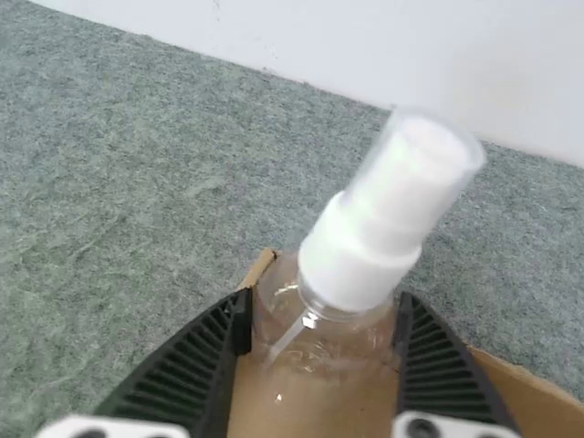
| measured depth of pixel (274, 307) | 12.0 centimetres |
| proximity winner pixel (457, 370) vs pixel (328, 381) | Pixel (457, 370) |
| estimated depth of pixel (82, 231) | 23.5 centimetres |
